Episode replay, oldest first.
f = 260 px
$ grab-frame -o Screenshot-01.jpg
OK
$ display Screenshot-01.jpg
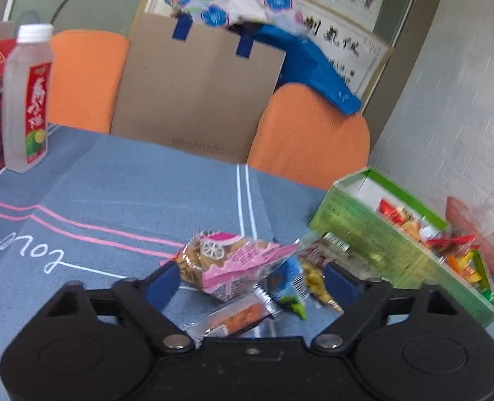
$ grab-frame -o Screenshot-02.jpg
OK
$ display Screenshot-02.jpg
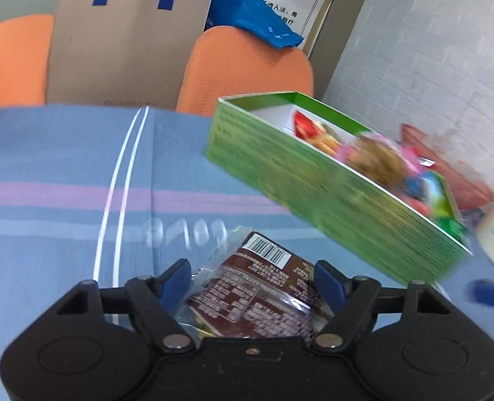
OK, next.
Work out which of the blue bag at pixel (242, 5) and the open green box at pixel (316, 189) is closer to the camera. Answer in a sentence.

The open green box is nearer the lens.

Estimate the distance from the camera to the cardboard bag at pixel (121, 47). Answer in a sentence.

The camera is 20.5 inches from the cardboard bag at pixel (121, 47).

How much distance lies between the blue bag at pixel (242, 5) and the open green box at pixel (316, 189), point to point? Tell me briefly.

Approximately 21.6 inches.

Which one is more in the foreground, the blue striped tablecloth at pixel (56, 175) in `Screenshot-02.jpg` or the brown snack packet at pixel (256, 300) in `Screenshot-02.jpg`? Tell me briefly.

Closer: the brown snack packet

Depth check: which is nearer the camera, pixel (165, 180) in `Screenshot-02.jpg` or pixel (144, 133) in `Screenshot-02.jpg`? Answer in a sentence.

The closer one is pixel (165, 180) in `Screenshot-02.jpg`.

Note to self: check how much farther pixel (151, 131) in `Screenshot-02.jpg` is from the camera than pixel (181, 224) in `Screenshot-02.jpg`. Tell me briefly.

Something like 3.8 inches.

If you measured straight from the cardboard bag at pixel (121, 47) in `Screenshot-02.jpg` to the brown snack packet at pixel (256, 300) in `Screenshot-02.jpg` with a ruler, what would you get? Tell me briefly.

Close to 26.8 inches.

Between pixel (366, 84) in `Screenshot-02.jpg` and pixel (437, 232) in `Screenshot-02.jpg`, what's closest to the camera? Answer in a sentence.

Pixel (437, 232) in `Screenshot-02.jpg` is closest.

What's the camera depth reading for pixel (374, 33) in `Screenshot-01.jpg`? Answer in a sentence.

Its depth is about 30.2 inches.

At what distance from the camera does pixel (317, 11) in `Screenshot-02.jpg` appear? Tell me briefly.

Around 30.7 inches.

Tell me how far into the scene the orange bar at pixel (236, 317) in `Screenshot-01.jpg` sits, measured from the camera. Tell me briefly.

Roughly 6.1 inches.

